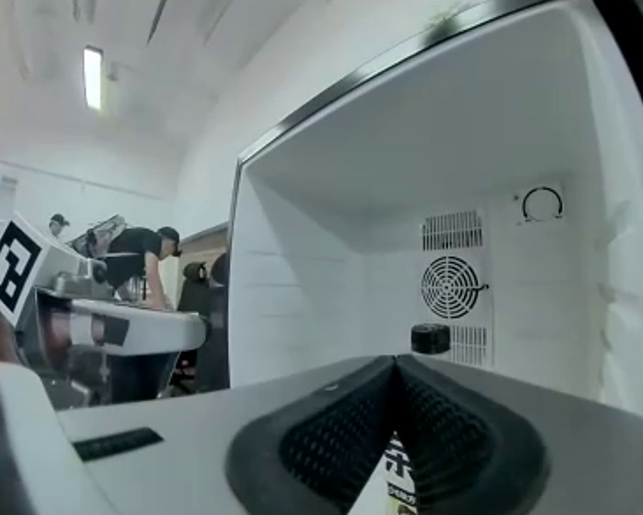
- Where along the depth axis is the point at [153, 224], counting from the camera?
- 161.4 in
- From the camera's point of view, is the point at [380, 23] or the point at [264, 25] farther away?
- The point at [264, 25]
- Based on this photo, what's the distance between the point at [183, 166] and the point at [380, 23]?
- 162.8 in
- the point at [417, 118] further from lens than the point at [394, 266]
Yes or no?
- No
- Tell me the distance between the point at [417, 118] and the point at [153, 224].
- 188.6 in
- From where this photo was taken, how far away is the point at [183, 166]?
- 164.7 in
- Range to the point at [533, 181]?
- 9.1 in
